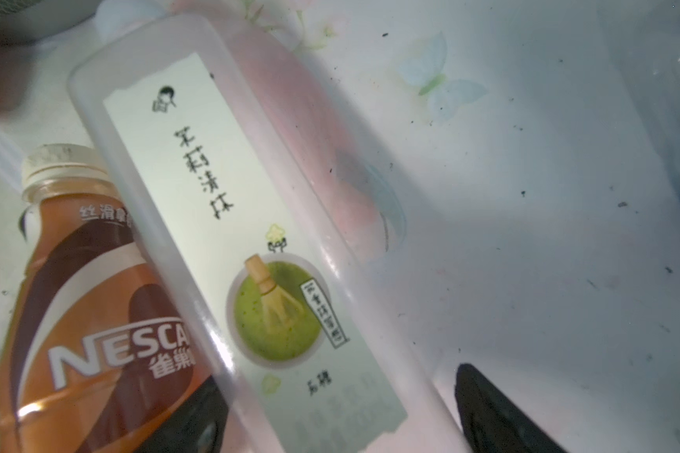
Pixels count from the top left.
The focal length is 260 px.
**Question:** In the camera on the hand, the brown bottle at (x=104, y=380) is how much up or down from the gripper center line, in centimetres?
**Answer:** Should be 1.1 cm up.

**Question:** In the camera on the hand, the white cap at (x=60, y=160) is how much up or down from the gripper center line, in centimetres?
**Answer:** Should be 6.1 cm up.

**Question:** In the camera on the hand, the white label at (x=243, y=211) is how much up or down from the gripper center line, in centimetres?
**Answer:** Should be 5.7 cm up.

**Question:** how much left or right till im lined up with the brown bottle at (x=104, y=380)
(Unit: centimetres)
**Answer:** I'd say 7.3 cm to the left.

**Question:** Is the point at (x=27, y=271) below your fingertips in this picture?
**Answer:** No.

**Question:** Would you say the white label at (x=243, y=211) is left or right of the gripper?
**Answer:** That's left.

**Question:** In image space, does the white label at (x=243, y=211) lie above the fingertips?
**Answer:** Yes.

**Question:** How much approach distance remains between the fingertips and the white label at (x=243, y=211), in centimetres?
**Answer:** The white label at (x=243, y=211) is 1.1 cm ahead.

